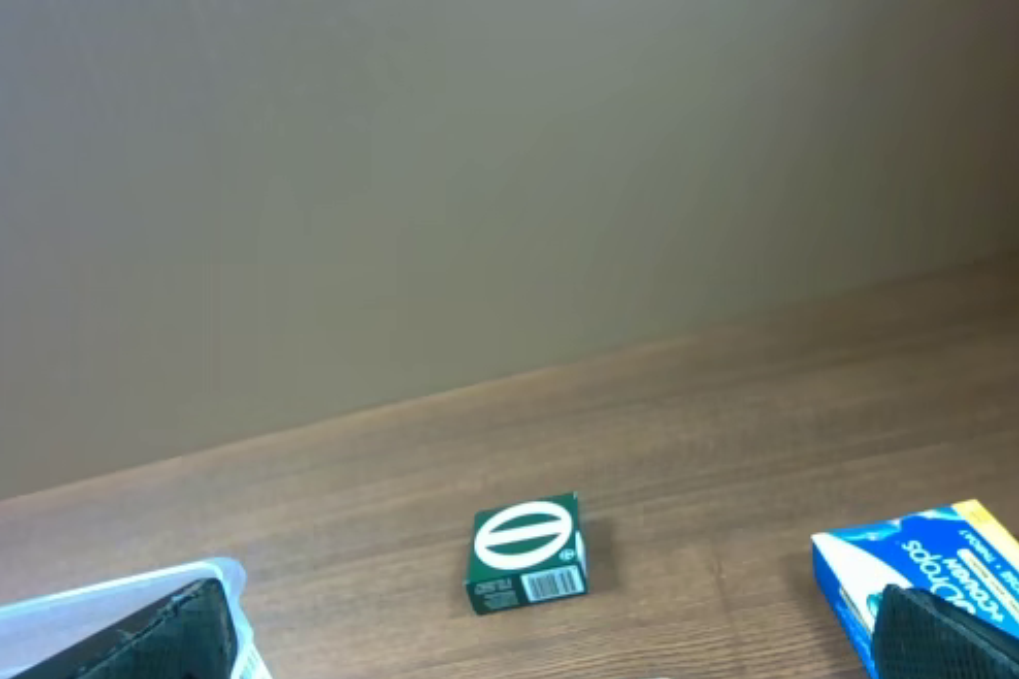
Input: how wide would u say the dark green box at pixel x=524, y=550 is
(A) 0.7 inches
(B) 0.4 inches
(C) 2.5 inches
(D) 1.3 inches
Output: C
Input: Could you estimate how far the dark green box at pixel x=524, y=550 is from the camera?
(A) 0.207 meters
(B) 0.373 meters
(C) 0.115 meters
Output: B
